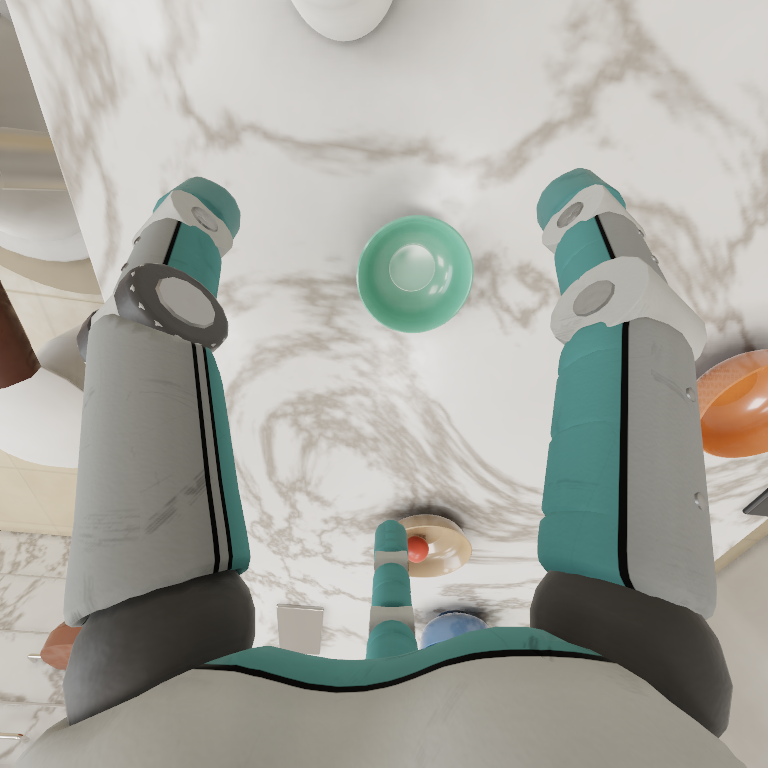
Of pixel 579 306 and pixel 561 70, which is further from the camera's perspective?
pixel 561 70

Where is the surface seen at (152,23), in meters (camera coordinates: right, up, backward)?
(-0.146, 0.227, -0.213)

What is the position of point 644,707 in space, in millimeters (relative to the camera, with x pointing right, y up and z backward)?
(21, -26, -27)

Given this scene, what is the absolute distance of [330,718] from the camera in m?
0.034

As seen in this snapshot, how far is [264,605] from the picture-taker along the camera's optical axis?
0.644 metres

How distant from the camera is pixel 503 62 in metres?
0.222

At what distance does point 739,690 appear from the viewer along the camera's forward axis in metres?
1.848

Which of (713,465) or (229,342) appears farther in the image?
(713,465)

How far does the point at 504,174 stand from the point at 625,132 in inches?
3.35

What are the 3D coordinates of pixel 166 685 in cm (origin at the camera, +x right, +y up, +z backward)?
(-2.0, -2.8, -3.2)

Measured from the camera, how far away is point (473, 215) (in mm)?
272

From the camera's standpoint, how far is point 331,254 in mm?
289

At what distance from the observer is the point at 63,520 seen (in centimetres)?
179.5

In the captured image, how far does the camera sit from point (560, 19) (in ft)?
0.690

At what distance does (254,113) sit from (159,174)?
88 mm

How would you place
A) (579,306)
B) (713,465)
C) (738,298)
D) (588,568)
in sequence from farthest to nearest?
(713,465), (738,298), (579,306), (588,568)

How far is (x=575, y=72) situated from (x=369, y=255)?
0.179 m

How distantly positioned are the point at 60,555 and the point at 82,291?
1.574 m

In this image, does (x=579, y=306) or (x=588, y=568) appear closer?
(x=588, y=568)

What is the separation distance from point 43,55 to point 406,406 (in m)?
0.380

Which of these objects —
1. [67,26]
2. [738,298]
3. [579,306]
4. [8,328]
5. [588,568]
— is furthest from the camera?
[8,328]

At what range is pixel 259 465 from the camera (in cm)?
43.3

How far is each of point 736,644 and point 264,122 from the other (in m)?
3.104
